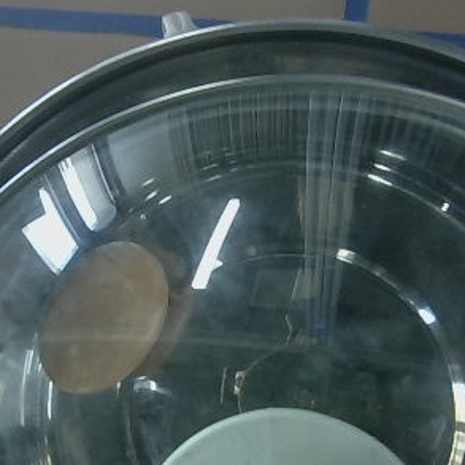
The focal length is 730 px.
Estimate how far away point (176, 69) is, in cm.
19.5
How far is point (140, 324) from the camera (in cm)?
22.1
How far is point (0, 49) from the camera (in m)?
0.344
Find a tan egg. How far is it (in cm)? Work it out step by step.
Location: (105, 315)
Edges: (66, 391), (139, 246)
Span in pixels = sqrt((139 - 66)^2 + (391 - 246)^2) = 162 px
Actual span: about 5.0 cm
Distance from the camera = focal length * actual span / span in pixels = 730 * 5.0 / 162 = 22.5 cm
